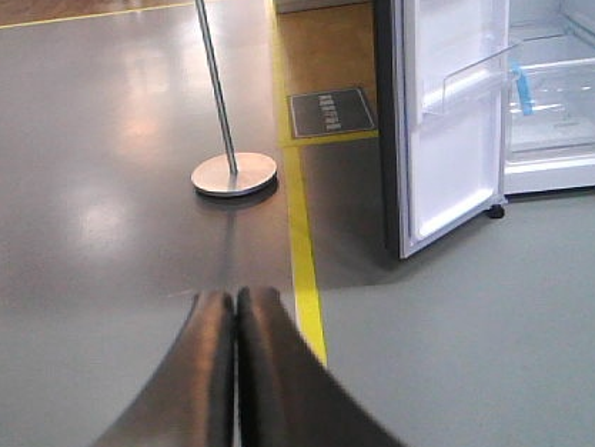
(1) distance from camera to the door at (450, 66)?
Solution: About 1.52 meters from the camera.
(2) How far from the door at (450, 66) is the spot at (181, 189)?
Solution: Best guess: 1.00 meters.
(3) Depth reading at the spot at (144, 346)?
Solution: I'd estimate 1.55 meters.
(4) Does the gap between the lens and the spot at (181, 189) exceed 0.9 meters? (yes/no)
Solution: yes
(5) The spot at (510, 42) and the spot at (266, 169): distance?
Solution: Best guess: 0.85 meters.
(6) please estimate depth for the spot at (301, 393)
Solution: Roughly 0.09 meters from the viewpoint.
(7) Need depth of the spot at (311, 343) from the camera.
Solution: The spot at (311, 343) sits about 1.50 meters away.
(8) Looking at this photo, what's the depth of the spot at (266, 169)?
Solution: Maybe 2.18 meters.
